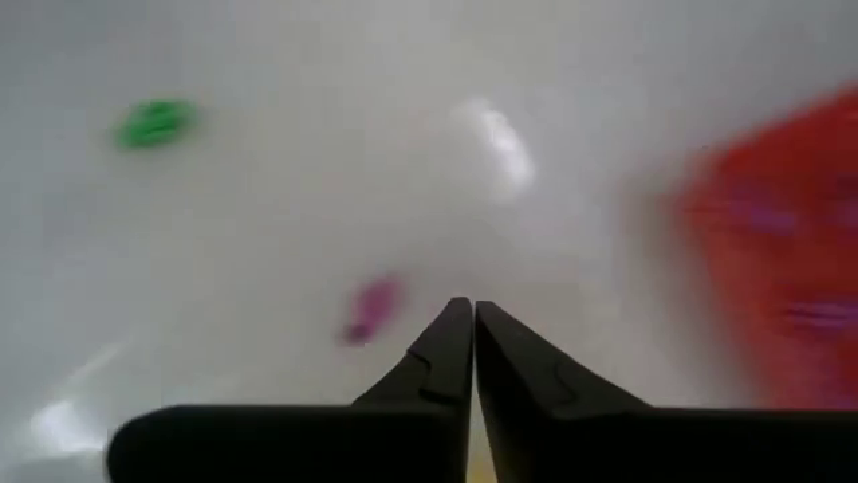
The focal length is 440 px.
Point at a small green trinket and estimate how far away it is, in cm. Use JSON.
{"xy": [158, 120], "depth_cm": 22.5}
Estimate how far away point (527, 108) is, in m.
0.213
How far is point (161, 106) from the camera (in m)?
0.226
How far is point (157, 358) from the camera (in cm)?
21.9
